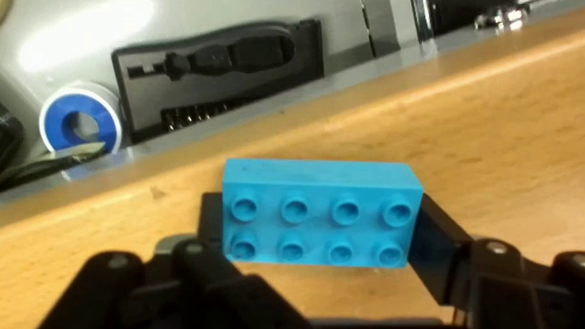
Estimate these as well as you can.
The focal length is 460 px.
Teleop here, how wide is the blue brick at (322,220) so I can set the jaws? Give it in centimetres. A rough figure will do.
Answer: Approximately 4 centimetres.
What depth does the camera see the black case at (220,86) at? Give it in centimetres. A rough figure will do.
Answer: Approximately 28 centimetres.
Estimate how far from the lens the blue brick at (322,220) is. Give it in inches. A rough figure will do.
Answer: Approximately 6 inches.
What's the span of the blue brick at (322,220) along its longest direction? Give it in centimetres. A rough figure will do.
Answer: Approximately 6 centimetres.
